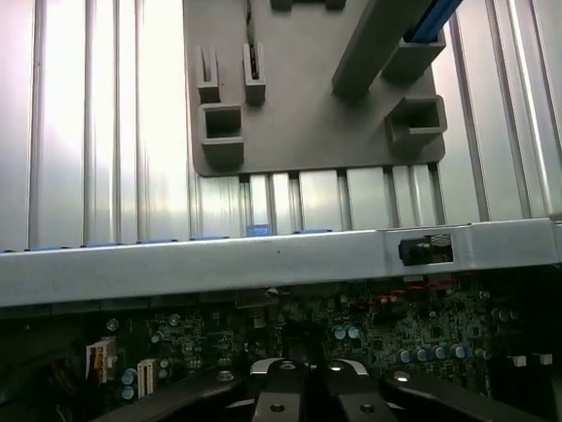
1. Distance from camera to pixel (193, 158) minus distance to pixel (403, 16): what is it (cm)?
About 7 cm further away.
2. How far into the scene is pixel (117, 149), counting from the camera (cm)?
30 cm.
3. Tell me the distance between the camera and pixel (108, 18). Measure in cm.
Close to 33 cm.
4. Along the viewing direction, how far away is pixel (373, 253) (cm)?
It's roughly 13 cm from the lens.
5. Distance of pixel (366, 126) from the lens (cm)?
About 32 cm.
6. Give me the depth of pixel (319, 23). Measure in cm.
I'd estimate 34 cm.
